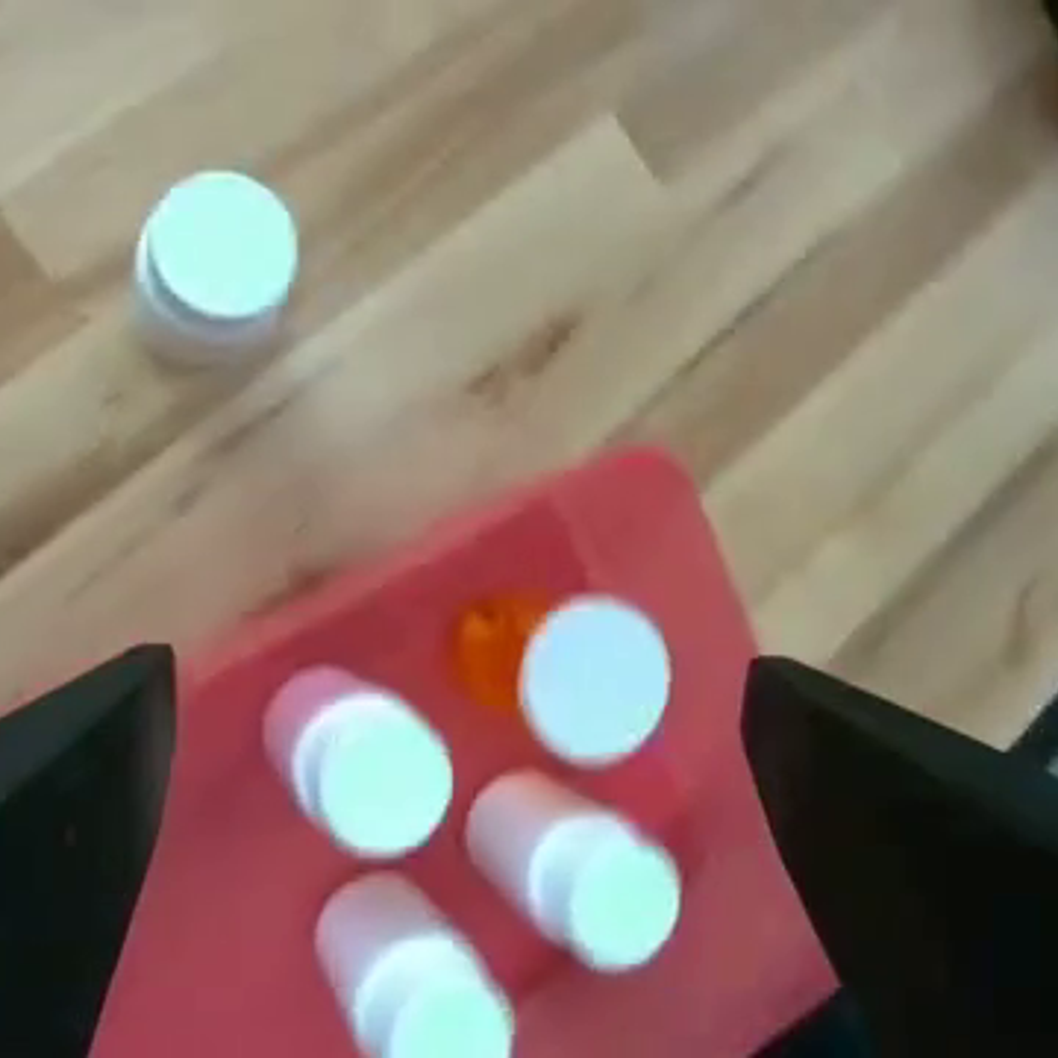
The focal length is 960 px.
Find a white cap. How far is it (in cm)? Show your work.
Pixel: (595, 665)
Opposite edges: (595, 598), (595, 765)
Apparent size = 765 − 598 = 167 px
True size ≈ 4.7 cm
Distance = focal length × true size / apparent size = 960 × 4.7 / 167 = 27.0 cm
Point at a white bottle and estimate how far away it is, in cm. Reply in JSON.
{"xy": [595, 883], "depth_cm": 26.5}
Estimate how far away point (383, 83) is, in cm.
31.2
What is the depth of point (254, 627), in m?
0.306
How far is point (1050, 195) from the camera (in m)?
0.404
